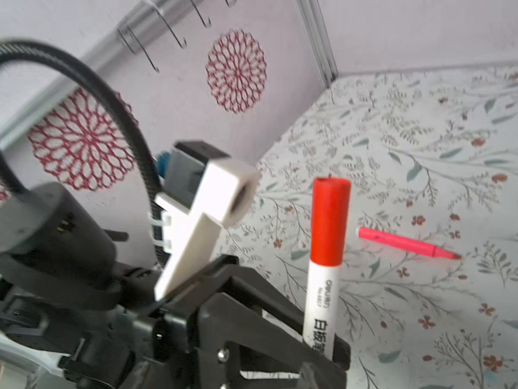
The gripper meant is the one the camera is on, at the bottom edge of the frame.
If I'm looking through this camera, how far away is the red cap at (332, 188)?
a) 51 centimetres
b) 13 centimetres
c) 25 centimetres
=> b)
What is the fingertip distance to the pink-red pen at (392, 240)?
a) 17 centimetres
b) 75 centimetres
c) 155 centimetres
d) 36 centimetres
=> d)
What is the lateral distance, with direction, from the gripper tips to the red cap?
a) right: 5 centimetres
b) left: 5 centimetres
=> a)
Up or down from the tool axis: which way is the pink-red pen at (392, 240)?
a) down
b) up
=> a)
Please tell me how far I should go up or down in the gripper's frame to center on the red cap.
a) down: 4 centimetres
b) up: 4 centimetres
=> b)
